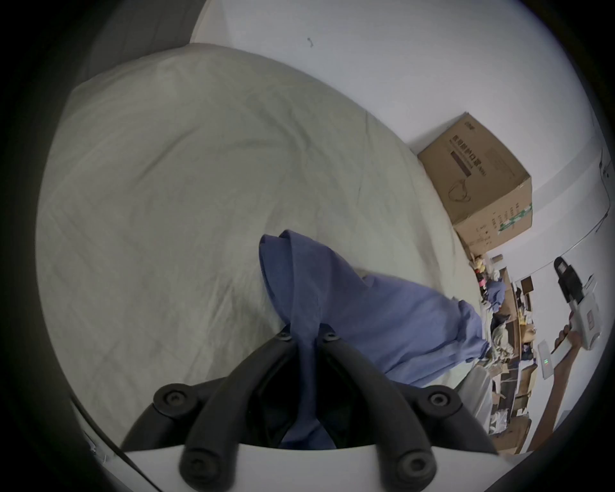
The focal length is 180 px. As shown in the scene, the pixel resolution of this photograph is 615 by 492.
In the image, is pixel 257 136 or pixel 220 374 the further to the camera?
pixel 257 136

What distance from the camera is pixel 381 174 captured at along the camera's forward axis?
0.395 m

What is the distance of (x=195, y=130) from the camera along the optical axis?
175 millimetres

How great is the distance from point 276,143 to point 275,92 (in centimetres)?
24.5

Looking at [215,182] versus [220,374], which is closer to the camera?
[220,374]

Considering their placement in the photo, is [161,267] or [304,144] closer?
[161,267]

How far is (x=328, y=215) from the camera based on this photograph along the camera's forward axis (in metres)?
0.228

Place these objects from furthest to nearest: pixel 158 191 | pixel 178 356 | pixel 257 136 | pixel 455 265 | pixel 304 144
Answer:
pixel 455 265, pixel 304 144, pixel 257 136, pixel 158 191, pixel 178 356

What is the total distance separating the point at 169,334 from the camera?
96 millimetres

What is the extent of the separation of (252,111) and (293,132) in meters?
0.085

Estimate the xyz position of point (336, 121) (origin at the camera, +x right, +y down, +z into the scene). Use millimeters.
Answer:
(77, -338, 412)

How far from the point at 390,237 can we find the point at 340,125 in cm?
33.7

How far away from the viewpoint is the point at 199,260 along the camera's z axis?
0.428 ft

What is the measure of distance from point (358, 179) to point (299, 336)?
29.8cm

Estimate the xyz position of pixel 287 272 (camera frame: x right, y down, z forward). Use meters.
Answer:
(-0.015, 0.019, 0.131)

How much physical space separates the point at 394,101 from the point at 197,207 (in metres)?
1.121

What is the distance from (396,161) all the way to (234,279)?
0.635 meters

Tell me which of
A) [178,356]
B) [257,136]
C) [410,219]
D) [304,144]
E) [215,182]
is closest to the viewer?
[178,356]

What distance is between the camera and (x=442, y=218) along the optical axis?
1.964ft

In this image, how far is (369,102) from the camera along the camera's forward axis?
0.754m

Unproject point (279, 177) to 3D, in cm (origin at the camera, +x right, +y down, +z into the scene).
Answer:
(-3.5, -8.5, 21.2)

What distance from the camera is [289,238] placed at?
0.448 ft

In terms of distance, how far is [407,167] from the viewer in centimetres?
59.5
